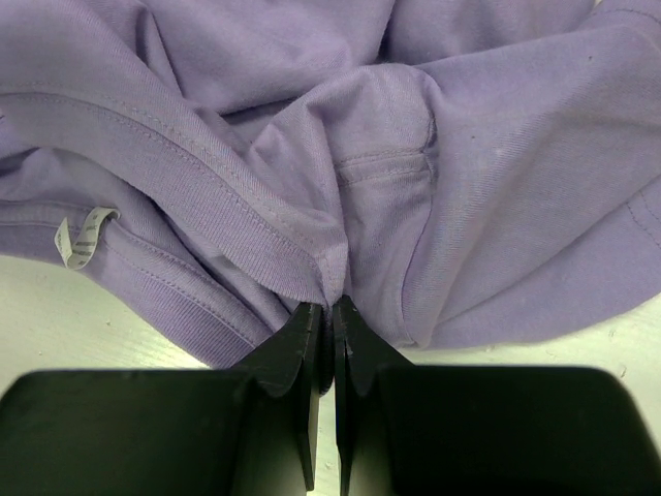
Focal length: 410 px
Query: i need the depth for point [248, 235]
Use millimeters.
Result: 136 millimeters
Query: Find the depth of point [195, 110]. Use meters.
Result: 0.158 meters
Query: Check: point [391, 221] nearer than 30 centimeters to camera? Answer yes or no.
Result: yes
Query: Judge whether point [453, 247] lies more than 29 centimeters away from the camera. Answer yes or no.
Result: no
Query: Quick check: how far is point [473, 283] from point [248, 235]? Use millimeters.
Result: 89 millimeters
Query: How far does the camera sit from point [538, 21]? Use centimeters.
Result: 15.7 centimeters
